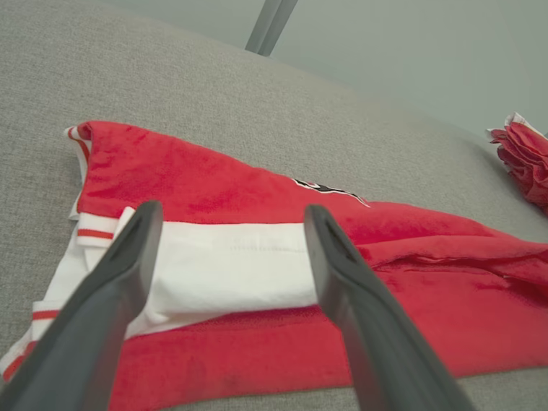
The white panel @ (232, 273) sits 164 mm from the camera.
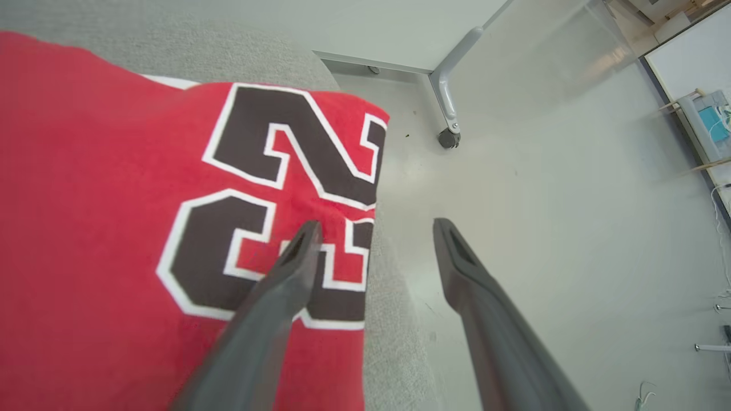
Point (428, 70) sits 734 mm from the camera.
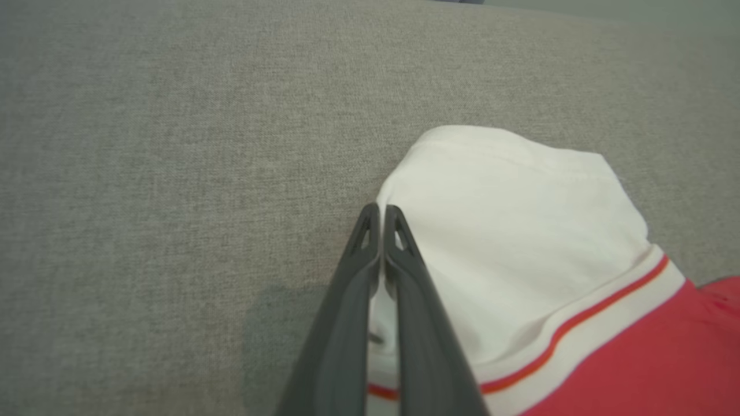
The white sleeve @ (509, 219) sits 124 mm from the camera.
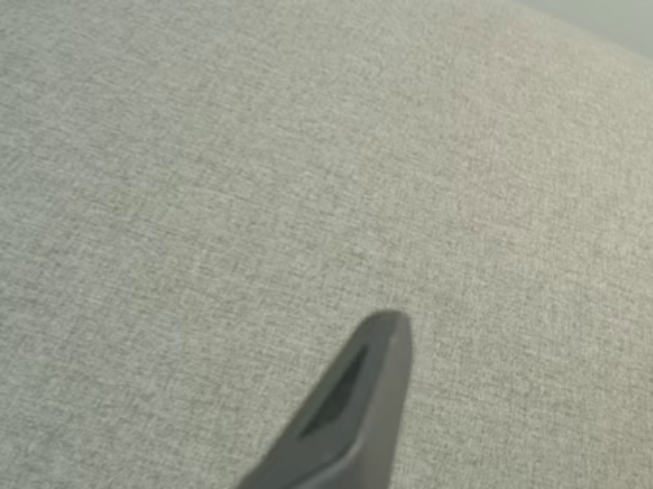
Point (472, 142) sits 318 mm from the camera.
